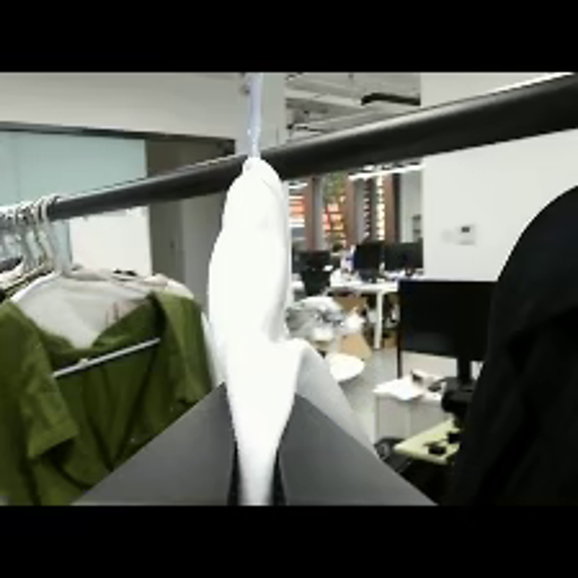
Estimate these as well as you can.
So how far away from us is the surface at (176,375) in this picture? Use a full sentence.

The surface at (176,375) appears at a camera distance of 83.5 cm.

distance camera the surface at (109,483)
Use a full sentence.

From the lens, the surface at (109,483) is about 15.1 cm away.

Taking depth into account, what's the distance between the surface at (176,375) and the surface at (109,483)? Use a full sentence.

Going straight from the surface at (176,375) to the surface at (109,483) covers 68.8 cm.

How far is the surface at (127,473) from me, looking through this camera? Use a full sentence.

The surface at (127,473) is at a depth of 15.2 cm.

